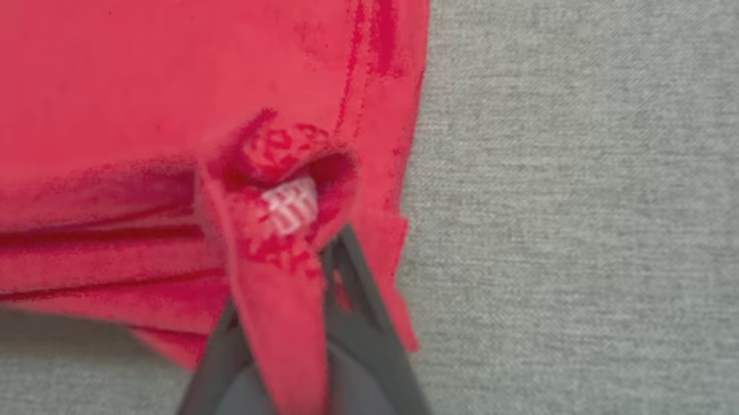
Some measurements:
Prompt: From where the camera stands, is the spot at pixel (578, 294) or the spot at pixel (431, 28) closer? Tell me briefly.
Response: The spot at pixel (578, 294), it seems.

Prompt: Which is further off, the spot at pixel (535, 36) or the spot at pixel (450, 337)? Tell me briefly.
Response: The more distant is the spot at pixel (535, 36).

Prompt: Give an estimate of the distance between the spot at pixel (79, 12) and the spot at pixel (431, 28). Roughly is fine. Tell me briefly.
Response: Somewhere around 100 mm.

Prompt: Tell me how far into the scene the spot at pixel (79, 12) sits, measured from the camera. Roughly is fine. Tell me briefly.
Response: Estimated at 178 mm.

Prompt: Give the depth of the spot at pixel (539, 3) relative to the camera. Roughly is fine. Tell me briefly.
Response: Approximately 175 mm.

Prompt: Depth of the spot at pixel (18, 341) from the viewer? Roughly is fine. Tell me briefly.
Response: It's about 148 mm away.

